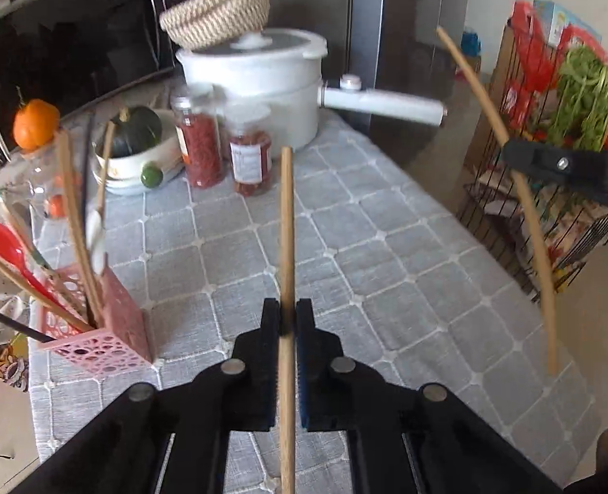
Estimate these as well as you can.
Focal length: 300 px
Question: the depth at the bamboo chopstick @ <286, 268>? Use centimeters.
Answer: roughly 13.7 cm

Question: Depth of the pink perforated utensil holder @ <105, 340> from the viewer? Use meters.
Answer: roughly 0.186 m

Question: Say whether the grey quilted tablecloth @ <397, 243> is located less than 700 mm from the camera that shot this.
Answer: yes

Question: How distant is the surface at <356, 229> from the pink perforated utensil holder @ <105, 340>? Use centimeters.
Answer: roughly 30.5 cm

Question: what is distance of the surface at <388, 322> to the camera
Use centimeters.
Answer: roughly 29.3 cm

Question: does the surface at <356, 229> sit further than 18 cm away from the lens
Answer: yes

